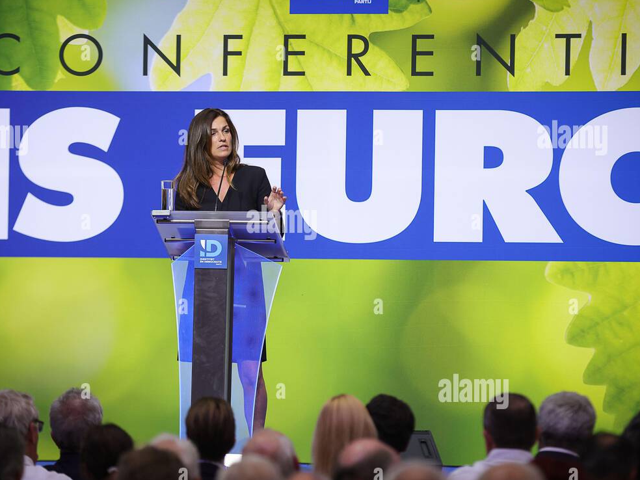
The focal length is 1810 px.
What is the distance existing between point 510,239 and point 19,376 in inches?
131

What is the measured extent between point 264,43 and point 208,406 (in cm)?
576

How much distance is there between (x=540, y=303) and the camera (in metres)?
11.6

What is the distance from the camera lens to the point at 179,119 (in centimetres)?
1198

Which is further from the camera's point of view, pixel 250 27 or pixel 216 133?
pixel 250 27

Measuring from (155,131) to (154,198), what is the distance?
1.47 feet

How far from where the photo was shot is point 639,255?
38.1 ft

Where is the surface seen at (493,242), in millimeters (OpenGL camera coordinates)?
(1126, -15, -11745)

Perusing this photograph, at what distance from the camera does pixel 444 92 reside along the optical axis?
11.8 metres

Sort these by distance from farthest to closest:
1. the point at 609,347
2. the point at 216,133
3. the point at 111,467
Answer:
the point at 609,347
the point at 216,133
the point at 111,467

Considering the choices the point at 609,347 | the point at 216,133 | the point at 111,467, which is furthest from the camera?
the point at 609,347

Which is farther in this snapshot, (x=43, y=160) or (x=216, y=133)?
(x=43, y=160)

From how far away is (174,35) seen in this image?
11993 millimetres

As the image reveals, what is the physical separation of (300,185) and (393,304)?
100 centimetres

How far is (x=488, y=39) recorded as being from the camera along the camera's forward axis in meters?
11.8

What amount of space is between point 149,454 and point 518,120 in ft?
22.7

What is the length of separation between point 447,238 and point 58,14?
2979mm

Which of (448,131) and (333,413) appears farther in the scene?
(448,131)

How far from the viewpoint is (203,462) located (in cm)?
633

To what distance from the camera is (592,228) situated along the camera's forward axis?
11658 millimetres

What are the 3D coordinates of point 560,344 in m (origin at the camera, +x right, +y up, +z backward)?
(1.53, -0.66, -11.55)

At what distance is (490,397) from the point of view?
11612 millimetres

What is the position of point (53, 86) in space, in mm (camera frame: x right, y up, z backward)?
(-1776, 1019, -12020)
